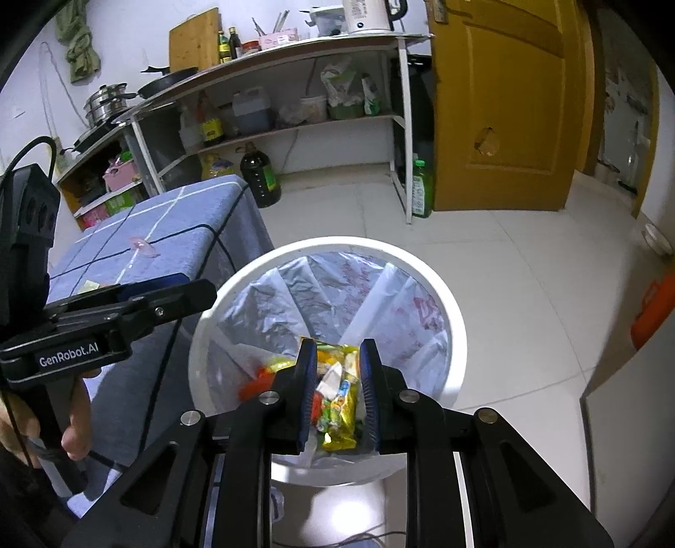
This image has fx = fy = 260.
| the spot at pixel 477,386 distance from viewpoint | 51cm. |
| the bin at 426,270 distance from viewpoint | 23cm. |
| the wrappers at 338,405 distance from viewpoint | 25cm. |
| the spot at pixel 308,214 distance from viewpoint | 112cm. |
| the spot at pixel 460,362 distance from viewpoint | 17cm. |
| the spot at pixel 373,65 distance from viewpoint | 83cm. |
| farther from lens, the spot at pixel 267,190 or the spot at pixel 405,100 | The spot at pixel 267,190. |
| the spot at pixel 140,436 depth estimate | 13cm. |
